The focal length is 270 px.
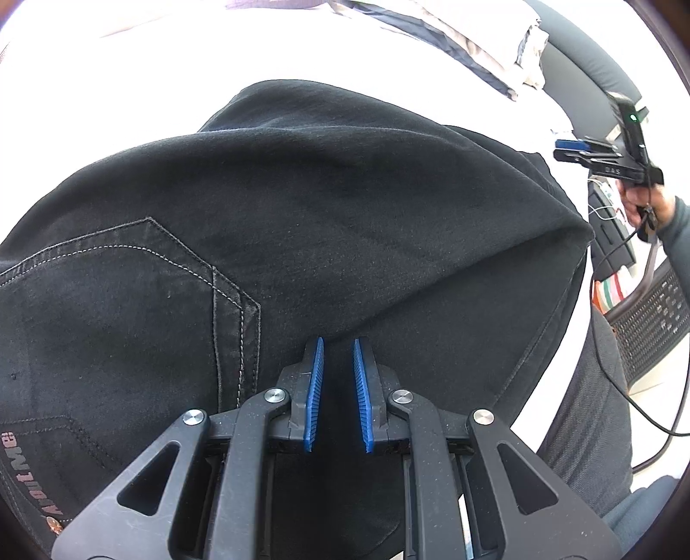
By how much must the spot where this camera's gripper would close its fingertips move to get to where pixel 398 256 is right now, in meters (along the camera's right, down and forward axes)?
(0.030, -0.046, 0.002)

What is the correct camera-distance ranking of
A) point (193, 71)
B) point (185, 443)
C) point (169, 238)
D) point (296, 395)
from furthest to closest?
point (193, 71)
point (169, 238)
point (296, 395)
point (185, 443)

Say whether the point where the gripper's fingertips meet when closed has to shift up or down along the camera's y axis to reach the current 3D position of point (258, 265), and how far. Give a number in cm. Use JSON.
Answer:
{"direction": "up", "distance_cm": 4.0}

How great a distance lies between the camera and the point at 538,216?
6.35 inches

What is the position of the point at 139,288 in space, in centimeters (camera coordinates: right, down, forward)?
(-8.3, 0.5, 8.6)

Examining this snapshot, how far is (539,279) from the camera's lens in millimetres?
154

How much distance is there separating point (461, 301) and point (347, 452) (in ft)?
0.33

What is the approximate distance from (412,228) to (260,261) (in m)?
0.08

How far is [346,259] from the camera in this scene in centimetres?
12.5

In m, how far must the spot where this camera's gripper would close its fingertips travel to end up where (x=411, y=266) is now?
0.06

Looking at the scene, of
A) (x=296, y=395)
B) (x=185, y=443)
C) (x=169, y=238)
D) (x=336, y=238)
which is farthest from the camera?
(x=336, y=238)

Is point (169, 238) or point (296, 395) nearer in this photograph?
point (296, 395)

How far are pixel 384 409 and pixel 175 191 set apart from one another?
121mm

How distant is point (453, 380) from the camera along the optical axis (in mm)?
126

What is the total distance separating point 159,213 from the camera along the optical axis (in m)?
0.10

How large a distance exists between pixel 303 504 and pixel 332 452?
1.27 inches

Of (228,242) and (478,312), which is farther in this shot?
(478,312)

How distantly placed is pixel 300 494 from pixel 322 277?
0.11 m

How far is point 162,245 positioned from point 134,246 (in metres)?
0.01

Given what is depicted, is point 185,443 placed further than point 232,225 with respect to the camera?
No

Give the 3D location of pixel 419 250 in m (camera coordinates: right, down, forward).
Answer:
(0.042, -0.014, 0.136)

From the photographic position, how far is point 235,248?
11.2 centimetres

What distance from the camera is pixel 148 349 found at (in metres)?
0.08

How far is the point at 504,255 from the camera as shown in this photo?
0.15 meters

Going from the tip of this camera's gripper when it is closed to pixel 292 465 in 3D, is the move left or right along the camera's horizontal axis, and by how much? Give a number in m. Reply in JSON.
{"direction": "left", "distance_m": 0.021}

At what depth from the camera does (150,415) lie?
3.01 inches

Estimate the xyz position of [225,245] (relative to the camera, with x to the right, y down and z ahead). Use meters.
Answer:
(-0.051, -0.014, 0.111)
